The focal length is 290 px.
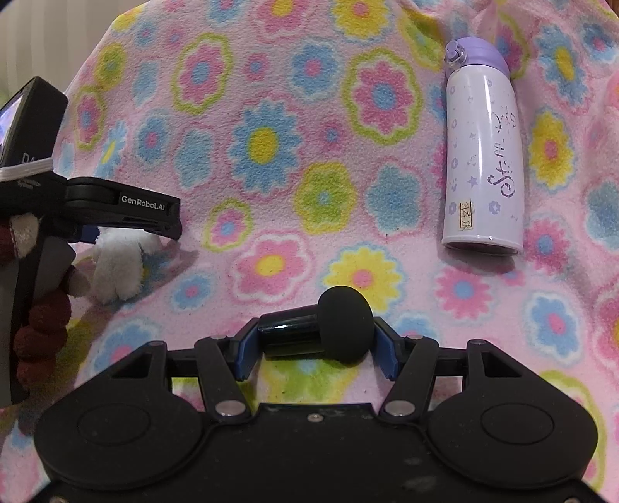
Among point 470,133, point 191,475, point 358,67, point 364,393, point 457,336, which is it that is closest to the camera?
point 191,475

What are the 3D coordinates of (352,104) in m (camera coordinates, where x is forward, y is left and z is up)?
(0.207, -0.028, 0.121)

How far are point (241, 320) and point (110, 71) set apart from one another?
1.046 feet

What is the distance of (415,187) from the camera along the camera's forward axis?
0.707ft

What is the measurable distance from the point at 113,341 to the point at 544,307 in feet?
0.928

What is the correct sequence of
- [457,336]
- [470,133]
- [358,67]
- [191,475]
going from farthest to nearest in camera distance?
[358,67]
[470,133]
[457,336]
[191,475]

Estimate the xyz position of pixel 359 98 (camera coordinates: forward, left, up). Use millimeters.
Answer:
(205, -33, 126)

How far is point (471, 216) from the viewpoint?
0.551ft

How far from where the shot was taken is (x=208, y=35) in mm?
200

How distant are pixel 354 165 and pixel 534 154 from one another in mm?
156

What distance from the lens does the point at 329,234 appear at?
0.733ft

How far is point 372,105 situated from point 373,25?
0.078m

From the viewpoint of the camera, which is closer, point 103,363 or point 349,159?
point 103,363

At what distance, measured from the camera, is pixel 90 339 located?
0.150m

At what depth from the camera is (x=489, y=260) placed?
188mm

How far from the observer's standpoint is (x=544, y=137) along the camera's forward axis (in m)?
0.167

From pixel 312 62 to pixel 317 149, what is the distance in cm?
7.8

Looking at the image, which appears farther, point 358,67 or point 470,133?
point 358,67

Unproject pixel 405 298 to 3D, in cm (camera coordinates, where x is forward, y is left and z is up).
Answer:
(17.4, -5.5, -2.6)

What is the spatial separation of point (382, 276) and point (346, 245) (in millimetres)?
40

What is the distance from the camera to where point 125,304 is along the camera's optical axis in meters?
0.177

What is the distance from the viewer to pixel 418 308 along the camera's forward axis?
6.54 inches

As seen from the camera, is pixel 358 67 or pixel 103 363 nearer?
pixel 103 363
